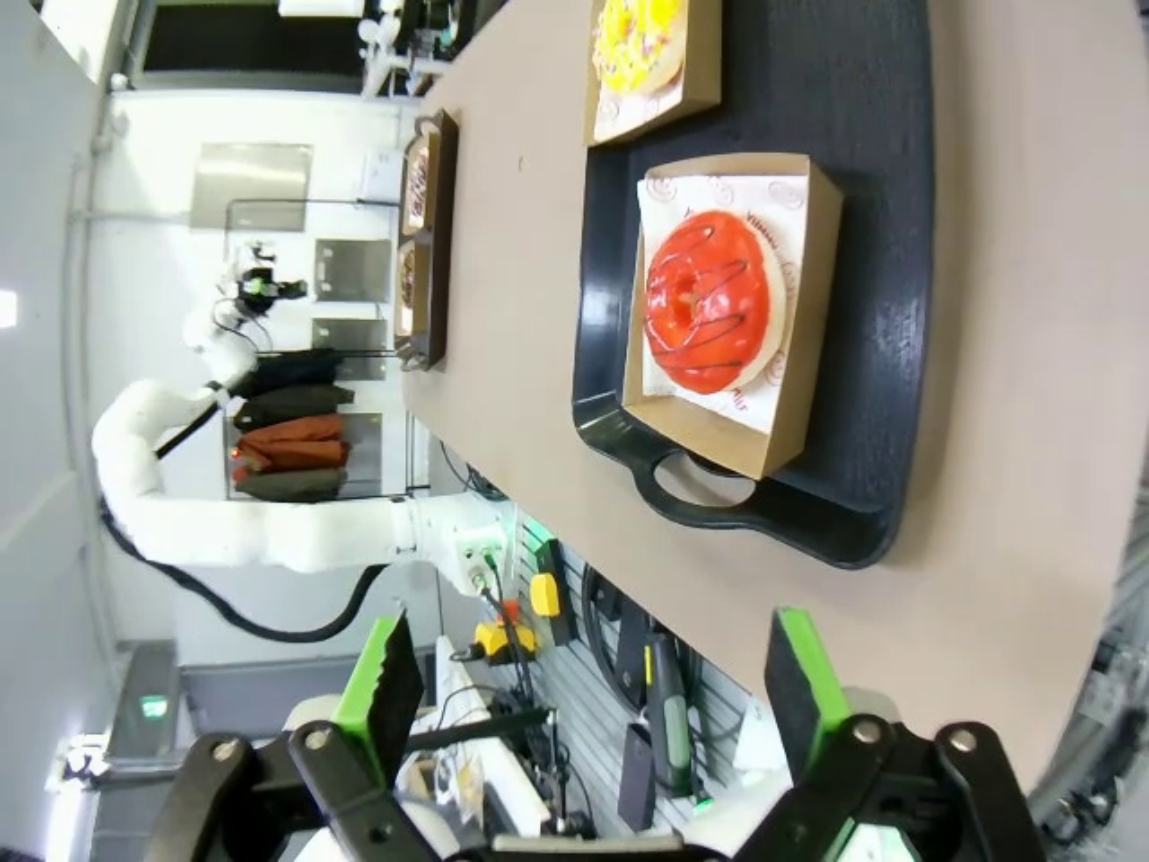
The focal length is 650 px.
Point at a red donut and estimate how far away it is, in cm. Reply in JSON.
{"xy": [715, 286], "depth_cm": 30.0}
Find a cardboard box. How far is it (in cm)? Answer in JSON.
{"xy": [744, 449], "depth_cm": 31.4}
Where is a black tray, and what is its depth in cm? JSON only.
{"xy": [823, 76], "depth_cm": 26.8}
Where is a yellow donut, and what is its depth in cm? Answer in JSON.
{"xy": [640, 36], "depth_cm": 35.0}
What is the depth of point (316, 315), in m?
4.202
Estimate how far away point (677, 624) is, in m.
0.419
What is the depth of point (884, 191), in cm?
24.8
